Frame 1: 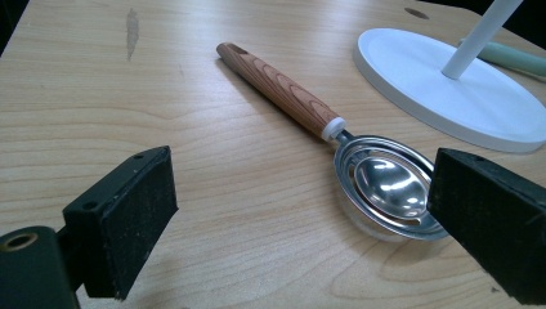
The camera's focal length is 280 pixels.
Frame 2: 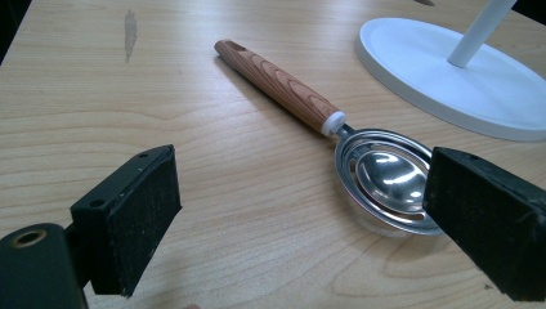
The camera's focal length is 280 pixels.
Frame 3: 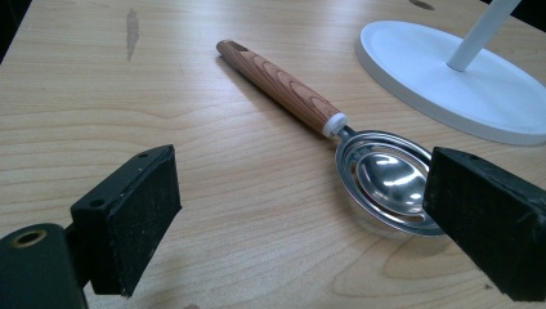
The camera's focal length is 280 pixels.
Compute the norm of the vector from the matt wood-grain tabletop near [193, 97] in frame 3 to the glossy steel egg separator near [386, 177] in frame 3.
Around 12.9 centimeters, point to point.
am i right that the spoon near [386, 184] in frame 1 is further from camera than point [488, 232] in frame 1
yes
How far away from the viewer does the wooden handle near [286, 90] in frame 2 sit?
Its depth is about 18.4 centimeters.
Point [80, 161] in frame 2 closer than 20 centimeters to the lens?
yes
